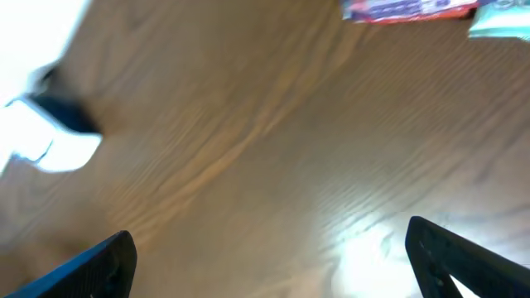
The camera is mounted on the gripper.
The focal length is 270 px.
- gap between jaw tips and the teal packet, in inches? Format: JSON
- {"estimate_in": 10.5}
